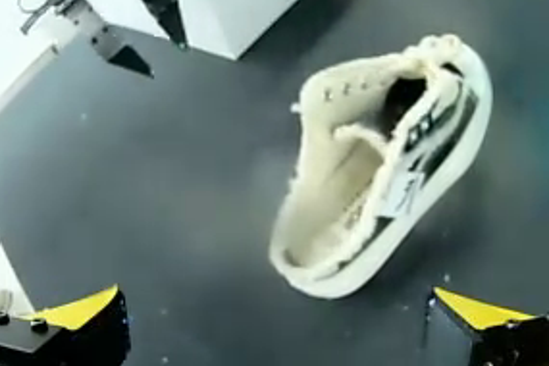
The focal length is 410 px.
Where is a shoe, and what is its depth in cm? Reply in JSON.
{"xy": [382, 170], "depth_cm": 26.1}
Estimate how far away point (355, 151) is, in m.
0.308
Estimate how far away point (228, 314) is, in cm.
31.1
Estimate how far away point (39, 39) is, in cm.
132.0
